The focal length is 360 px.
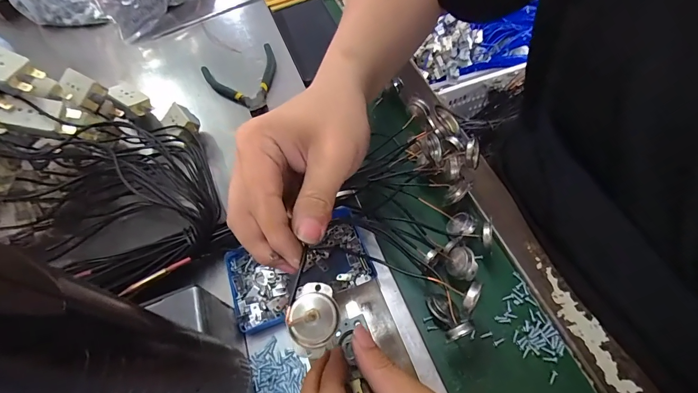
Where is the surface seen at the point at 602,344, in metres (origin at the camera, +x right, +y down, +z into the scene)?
(0.192, 0.112, 0.270)

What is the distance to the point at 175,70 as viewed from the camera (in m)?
0.760

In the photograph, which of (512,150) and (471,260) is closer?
(471,260)

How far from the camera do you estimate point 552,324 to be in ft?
0.925

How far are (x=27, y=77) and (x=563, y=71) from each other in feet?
1.381

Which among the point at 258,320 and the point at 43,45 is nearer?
the point at 258,320

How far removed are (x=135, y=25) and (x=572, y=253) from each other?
616 millimetres

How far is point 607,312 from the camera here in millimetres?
279

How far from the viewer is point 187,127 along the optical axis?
0.366m

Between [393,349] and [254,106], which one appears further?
[254,106]

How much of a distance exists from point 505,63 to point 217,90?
959 millimetres

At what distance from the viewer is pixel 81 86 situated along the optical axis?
32.5 centimetres

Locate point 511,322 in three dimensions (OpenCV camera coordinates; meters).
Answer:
(0.130, 0.101, 0.286)

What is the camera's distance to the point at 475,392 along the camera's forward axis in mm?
266

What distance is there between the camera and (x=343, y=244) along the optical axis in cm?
30.5

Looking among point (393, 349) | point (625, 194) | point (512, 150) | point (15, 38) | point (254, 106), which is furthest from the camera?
point (15, 38)

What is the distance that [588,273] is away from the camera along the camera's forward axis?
29.1 cm

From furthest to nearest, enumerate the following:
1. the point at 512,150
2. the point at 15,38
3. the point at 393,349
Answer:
the point at 15,38 > the point at 512,150 > the point at 393,349

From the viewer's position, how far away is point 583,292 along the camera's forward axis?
0.294m

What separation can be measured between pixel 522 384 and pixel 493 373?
21mm

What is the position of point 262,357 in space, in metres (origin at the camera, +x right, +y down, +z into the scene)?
(-0.066, 0.121, 0.269)

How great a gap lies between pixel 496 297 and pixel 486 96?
3.185 feet

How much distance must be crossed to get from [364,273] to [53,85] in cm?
31.3
